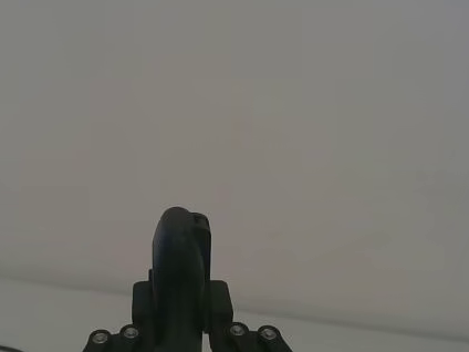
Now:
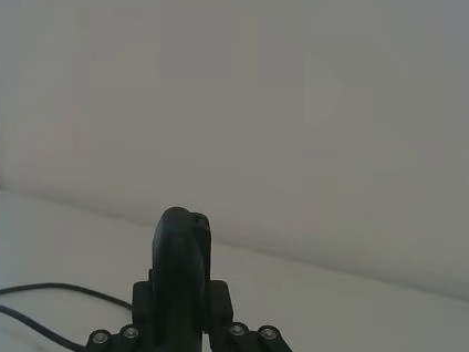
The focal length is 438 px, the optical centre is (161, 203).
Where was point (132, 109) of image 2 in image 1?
[14, 183]
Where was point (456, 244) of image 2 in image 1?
[259, 272]
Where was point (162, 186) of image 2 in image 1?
[44, 246]
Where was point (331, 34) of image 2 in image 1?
[159, 129]
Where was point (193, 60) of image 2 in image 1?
[62, 145]
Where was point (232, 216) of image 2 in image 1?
[104, 266]
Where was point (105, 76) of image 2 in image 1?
out of view
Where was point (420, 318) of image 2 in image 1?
hidden
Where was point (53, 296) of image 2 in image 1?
out of view
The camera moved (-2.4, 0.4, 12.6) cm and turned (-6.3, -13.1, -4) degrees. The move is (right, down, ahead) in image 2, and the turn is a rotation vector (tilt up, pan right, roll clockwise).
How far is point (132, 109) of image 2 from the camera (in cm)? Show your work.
Match in image 1: (14, 183)
Lens distortion: small
Without the rotation = (14, 183) rotated by (6.3, 13.1, 4) degrees = (121, 130)
Disparity in y = 130 − 109 = 21 px
Pixels from centre = 130 − 203 = -73 px
Depth = (focal length × move down − pixels from centre × move ahead) ÷ disparity = (438 × 0.4 − (-73) × 12.6) ÷ 21 = (175.2 − (-919.8)) ÷ 21 = 1095 ÷ 21 = 52.1 cm
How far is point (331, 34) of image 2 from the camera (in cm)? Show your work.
Match in image 1: (159, 129)
Lens distortion: small
Without the rotation = (159, 129) rotated by (6.3, 13.1, 4) degrees = (269, 79)
Disparity in x = 269 − 331 = -62 px
Pixels from centre = 269 − 161 = 108 px
Depth = (focal length × move right − pixels from centre × move ahead) ÷ disparity = (438 × (-2.4) − 108 × 12.6) ÷ (-62) = (-1051.2 − 1360.8) ÷ (-62) = -2412 ÷ (-62) = 38.9 cm
